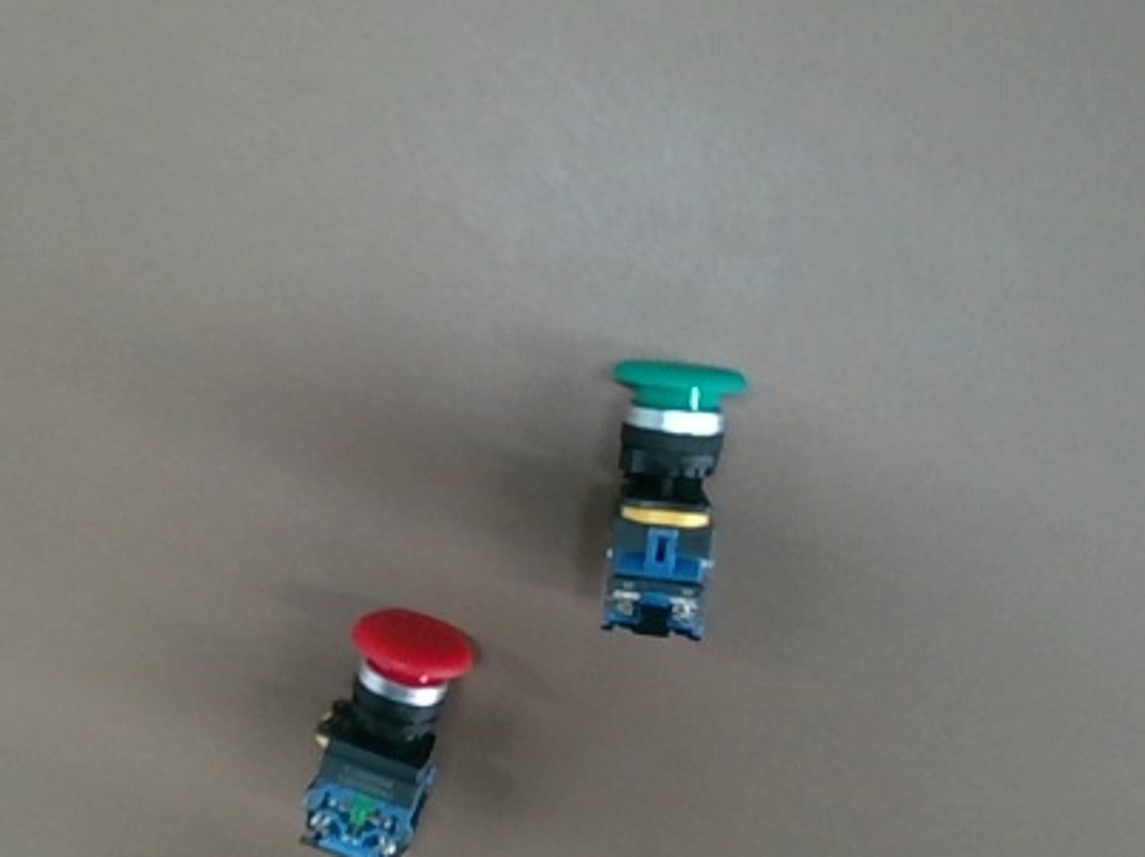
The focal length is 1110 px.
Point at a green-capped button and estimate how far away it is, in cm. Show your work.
Pixel: (667, 385)
Edge pixels: (618, 382), (741, 390)
Span in the image = sqrt((741 - 618)**2 + (390 - 382)**2) = 123 px
Actual span ~ 3.4 cm
Depth = focal length * actual span / span in the image = 1110 * 3.4 / 123 = 30.7 cm
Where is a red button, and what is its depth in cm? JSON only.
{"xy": [408, 647], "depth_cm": 34.0}
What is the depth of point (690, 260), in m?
0.329
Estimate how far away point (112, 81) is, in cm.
34.5
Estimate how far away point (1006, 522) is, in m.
0.330
